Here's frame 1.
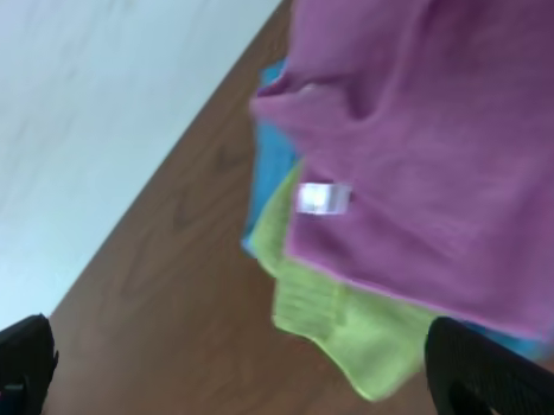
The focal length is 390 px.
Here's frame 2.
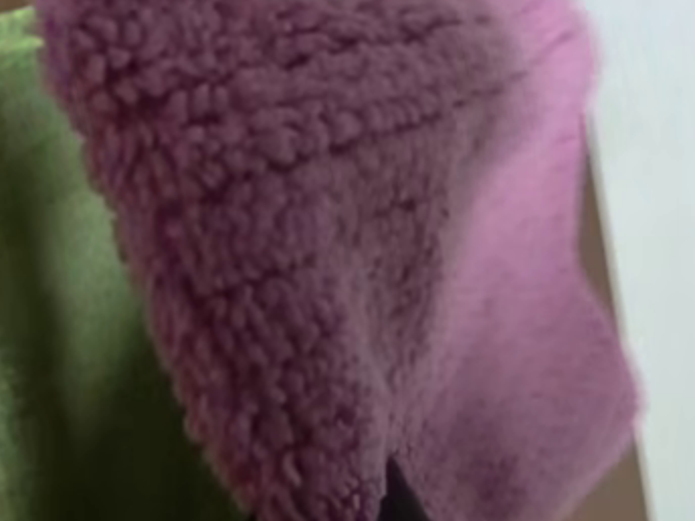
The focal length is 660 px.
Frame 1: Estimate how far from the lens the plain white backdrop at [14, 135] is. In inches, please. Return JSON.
{"result_in": 15.9}
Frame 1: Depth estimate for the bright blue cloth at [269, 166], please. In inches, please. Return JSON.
{"result_in": 12.7}
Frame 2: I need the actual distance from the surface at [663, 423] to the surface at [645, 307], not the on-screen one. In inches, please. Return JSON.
{"result_in": 2.3}
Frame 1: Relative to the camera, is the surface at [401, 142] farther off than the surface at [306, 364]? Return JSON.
{"result": false}
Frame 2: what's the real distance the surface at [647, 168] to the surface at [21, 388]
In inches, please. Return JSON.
{"result_in": 9.8}
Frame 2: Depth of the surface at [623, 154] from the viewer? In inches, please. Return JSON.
{"result_in": 10.9}
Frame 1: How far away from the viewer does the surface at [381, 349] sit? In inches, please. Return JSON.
{"result_in": 8.8}
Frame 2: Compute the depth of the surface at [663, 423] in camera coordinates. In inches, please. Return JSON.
{"result_in": 12.3}
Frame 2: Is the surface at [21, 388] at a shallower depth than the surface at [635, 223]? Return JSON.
{"result": true}
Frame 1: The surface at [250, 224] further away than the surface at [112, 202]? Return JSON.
{"result": false}
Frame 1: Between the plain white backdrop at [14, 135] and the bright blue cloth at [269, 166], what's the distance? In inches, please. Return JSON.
{"result_in": 12.0}
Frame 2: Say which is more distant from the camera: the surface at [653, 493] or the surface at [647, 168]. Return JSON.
{"result": "surface at [653, 493]"}
